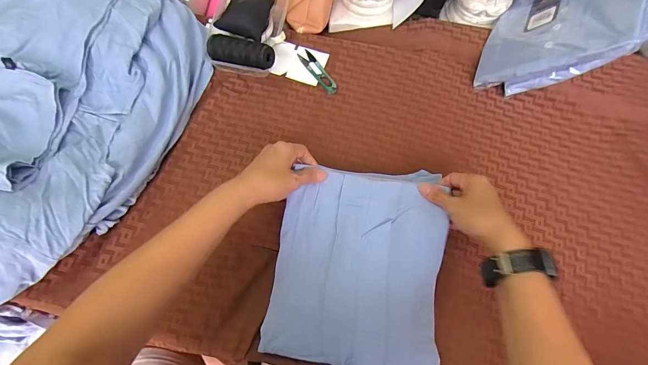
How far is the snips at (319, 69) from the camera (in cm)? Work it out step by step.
Endpoints: (305, 50), (336, 92)
Actual size ≈ 9.0 cm
Apparent size = √((336 − 305)² + (92 − 50)²) = 52 px
Focal length ≈ 340 px
Depth = focal length × actual size ÷ apparent size = 340 × 9.0 ÷ 52 = 58.8 cm
